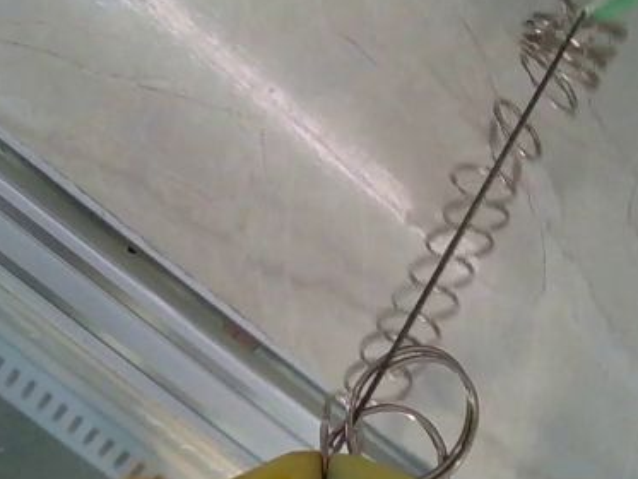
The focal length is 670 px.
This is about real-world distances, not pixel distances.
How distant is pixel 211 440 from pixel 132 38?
20.6 cm

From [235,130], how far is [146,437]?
7.42 inches

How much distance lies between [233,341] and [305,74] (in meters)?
0.134

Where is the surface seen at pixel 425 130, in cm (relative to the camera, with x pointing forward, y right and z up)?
(24.9, 3.9, 4.0)

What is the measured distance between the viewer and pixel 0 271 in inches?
13.36

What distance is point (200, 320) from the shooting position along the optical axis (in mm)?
319

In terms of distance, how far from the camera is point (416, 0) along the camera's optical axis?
23.0 centimetres

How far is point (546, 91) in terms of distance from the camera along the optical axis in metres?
0.232

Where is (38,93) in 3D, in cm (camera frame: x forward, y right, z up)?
(28.6, -12.0, 6.3)

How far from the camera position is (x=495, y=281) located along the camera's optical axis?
26.9cm

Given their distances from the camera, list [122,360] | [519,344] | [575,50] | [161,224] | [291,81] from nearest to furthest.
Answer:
[575,50] < [291,81] < [519,344] < [161,224] < [122,360]

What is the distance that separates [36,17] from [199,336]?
0.515ft

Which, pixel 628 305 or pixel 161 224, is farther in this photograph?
pixel 161 224

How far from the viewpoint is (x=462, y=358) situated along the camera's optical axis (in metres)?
0.289

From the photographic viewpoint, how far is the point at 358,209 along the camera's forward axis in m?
0.271

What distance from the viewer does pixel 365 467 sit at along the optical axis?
0.279ft

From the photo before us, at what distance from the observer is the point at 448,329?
0.285 meters

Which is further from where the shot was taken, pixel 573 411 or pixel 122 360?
pixel 122 360

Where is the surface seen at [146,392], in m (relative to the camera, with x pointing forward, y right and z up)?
(0.350, -0.090, -0.080)

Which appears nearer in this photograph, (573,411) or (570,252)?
(570,252)

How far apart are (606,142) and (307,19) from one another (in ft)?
0.375

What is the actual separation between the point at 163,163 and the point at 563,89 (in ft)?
0.528

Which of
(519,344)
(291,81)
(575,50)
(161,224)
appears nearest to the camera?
(575,50)
